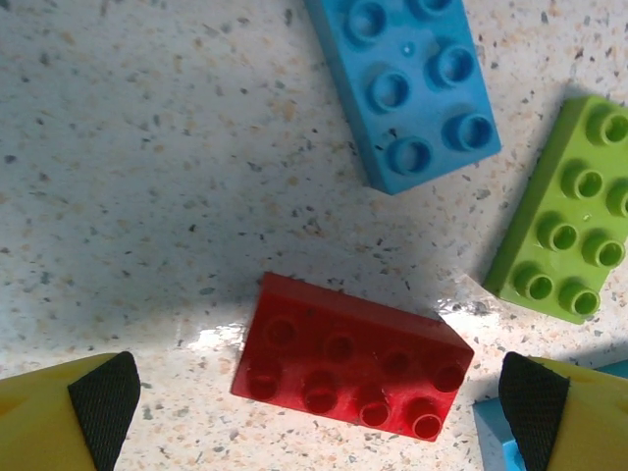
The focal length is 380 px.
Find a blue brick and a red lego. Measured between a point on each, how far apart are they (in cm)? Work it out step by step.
Blue brick: at (412, 82), depth ~ 9.1 cm
Red lego: at (348, 358), depth ~ 10.3 cm
Difference across the image ~ 7.1 cm
Depth difference = 10.3 - 9.1 = 1.2 cm
Straight-line distance = sqrt(difference across the image**2 + depth difference**2) = sqrt(7.1**2 + 1.2**2) = 7.2 cm
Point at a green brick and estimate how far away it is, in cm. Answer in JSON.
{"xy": [574, 210], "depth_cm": 11.2}
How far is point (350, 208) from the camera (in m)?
0.116
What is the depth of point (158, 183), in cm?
11.0
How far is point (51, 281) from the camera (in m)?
0.113
